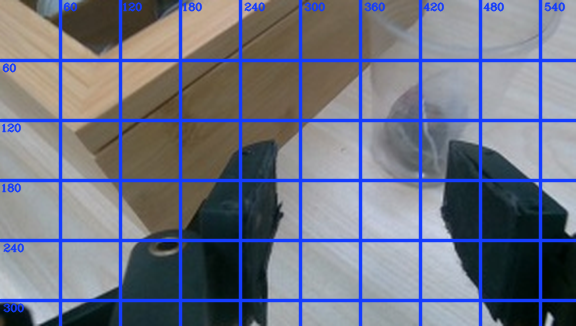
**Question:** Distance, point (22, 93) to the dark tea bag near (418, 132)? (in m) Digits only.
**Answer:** 0.150

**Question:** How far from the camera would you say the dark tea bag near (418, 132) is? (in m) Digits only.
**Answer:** 0.171

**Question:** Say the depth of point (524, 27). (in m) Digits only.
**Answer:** 0.152

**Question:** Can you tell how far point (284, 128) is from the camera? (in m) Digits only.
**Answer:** 0.218

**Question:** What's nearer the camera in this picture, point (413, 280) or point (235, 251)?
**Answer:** point (235, 251)

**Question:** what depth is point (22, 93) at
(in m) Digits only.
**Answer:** 0.155

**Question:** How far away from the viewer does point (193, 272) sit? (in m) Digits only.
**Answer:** 0.062

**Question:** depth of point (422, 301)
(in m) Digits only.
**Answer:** 0.173

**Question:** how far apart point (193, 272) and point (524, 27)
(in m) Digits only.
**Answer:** 0.155

